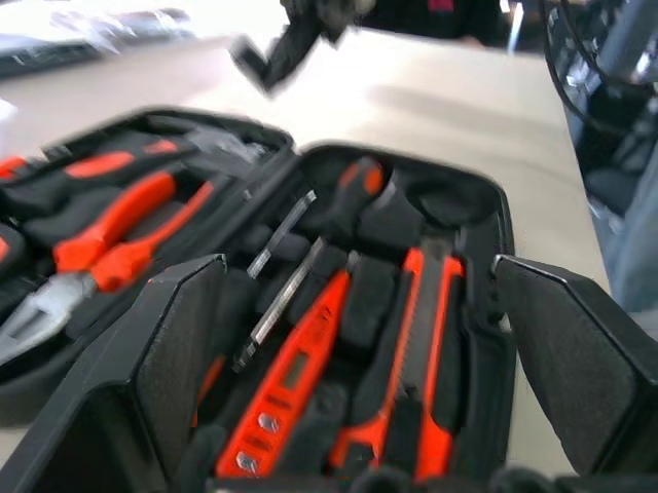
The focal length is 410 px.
which one closer to camera, pixel <457, 337> or pixel <534, 183>?
Options: pixel <534, 183> | pixel <457, 337>
pixel <457, 337>
Which is further off, pixel <551, 139> or pixel <64, 354>?
Options: pixel <64, 354> | pixel <551, 139>
pixel <551, 139>
What's the as-the-crow-flies distance from pixel <49, 149> to pixel <457, 337>?
Options: 0.551 meters | 0.271 meters
0.271 meters
Estimate how far from the lens pixel <536, 316> is.
Options: 0.084 meters | 0.164 meters | 0.043 meters | 0.022 meters
0.084 meters
